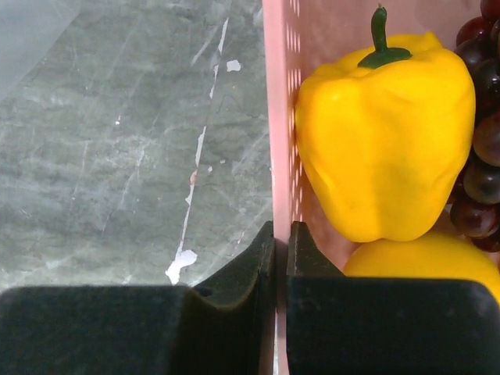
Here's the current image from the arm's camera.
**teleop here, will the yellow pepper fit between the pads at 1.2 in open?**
No

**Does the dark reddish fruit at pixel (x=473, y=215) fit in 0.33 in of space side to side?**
No

